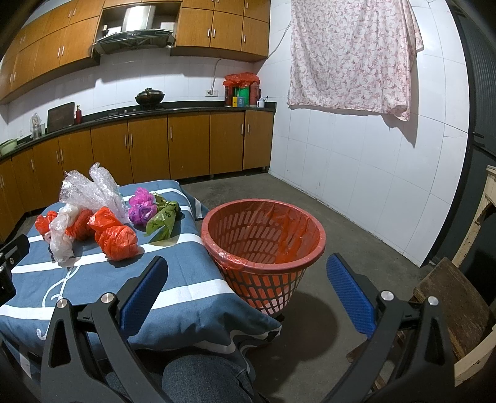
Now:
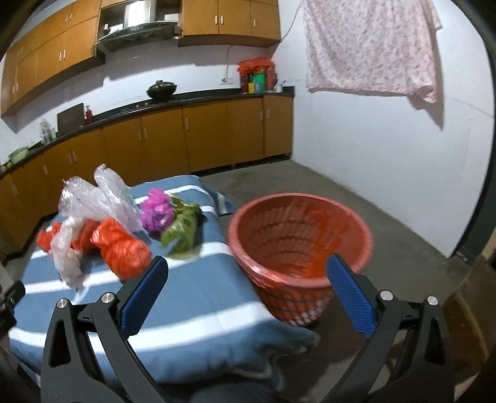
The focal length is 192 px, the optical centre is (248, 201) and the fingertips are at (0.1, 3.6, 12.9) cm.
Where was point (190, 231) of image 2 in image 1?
[170, 222]
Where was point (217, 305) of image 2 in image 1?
[189, 280]
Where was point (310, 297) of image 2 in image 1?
[269, 283]
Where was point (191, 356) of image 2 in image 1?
[165, 318]
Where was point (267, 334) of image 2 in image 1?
[228, 306]
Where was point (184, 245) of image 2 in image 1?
[164, 234]
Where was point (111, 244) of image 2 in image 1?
[104, 228]
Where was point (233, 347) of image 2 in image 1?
[200, 314]
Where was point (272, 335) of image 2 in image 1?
[233, 308]
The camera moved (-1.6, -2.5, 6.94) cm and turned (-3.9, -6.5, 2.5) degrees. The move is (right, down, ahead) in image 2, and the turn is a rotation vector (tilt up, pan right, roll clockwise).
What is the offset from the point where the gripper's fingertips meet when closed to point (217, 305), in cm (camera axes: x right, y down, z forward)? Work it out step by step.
Same point in image 1: (189, 280)
Lens distortion: too large to triangulate
Depth by eye ≈ 21.3 cm
Right of the camera ≈ -3.8 cm
Down from the camera ≈ 13.0 cm
From the fingertips = (right, down, depth) - fingertips = (-3.8, 13.0, 21.3) - (0.1, 3.6, 12.9) = (-3.9, 9.4, 8.4) cm
Between the fingers? no
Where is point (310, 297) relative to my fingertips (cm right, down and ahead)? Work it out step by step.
Same point in image 1: (269, 283)
Lens distortion: too large to triangulate
Depth by eye ≈ 27.0 cm
Right of the camera ≈ 10.1 cm
Down from the camera ≈ 15.5 cm
From the fingertips = (right, down, depth) - fingertips = (10.1, 15.5, 27.0) - (0.1, 3.6, 12.9) = (10.0, 11.9, 14.1) cm
Between the fingers? no
